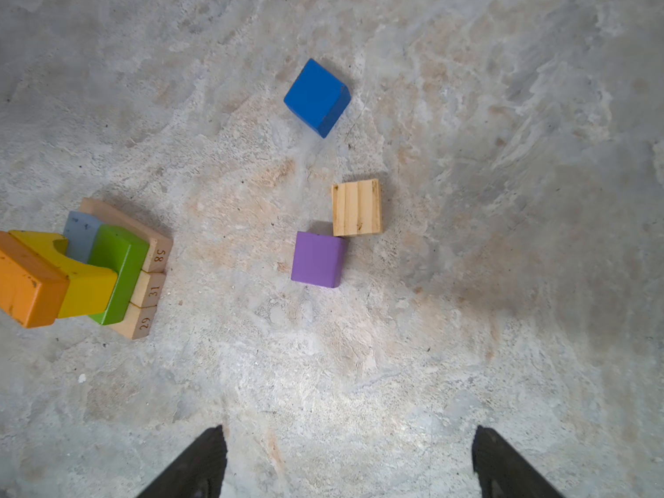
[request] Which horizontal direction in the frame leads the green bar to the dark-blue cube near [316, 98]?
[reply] right
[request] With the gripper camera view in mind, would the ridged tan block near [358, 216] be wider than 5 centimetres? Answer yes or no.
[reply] no
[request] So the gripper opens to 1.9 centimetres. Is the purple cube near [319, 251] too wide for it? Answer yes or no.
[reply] yes
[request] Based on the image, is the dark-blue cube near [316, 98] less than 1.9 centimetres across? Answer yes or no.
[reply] no
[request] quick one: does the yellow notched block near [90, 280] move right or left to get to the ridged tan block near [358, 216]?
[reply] right
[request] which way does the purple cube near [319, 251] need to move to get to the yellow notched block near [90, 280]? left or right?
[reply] left
